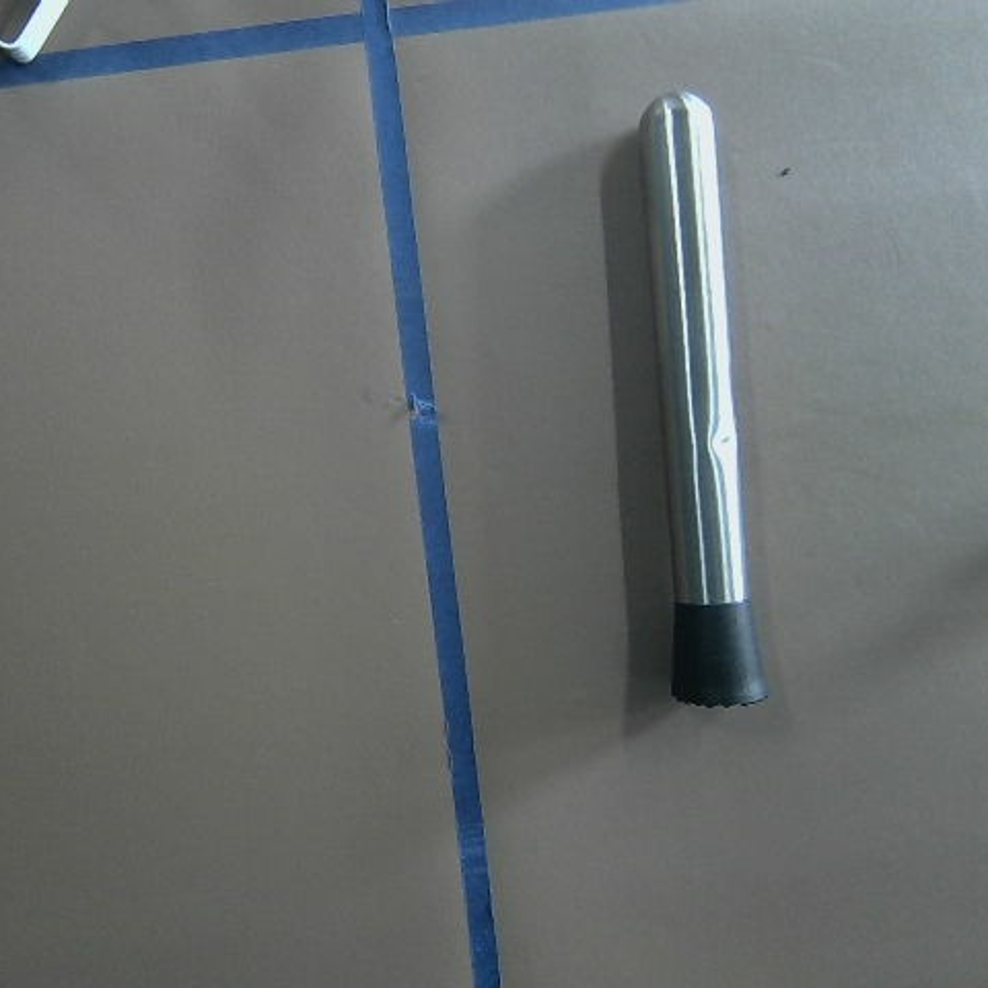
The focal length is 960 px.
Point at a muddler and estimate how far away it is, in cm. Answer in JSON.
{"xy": [702, 390], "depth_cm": 32.6}
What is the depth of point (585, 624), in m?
0.351
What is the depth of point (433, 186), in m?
0.337
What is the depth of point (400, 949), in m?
0.361
